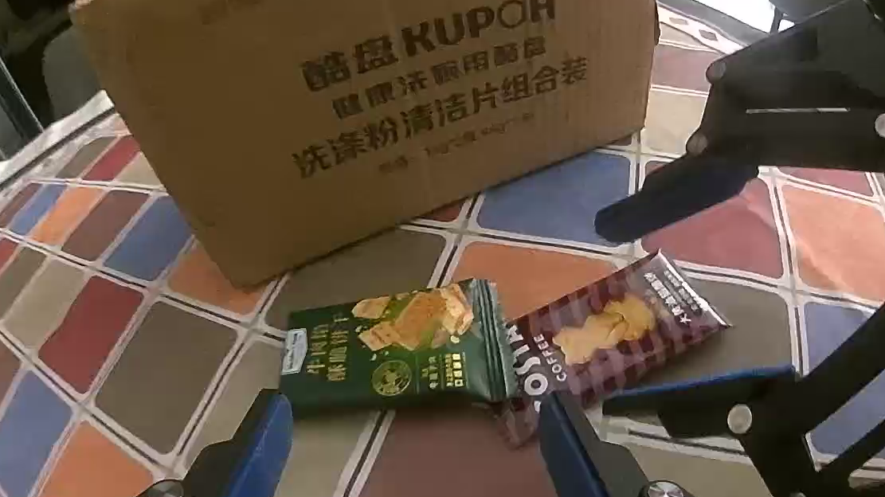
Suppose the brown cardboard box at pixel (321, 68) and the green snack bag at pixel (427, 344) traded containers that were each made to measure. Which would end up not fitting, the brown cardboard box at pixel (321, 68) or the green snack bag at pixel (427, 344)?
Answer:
the brown cardboard box
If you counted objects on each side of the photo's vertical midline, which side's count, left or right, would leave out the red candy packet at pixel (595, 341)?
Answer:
left
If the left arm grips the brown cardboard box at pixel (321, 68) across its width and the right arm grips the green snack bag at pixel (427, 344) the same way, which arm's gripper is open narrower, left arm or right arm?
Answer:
right arm
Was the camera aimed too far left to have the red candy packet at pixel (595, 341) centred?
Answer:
yes
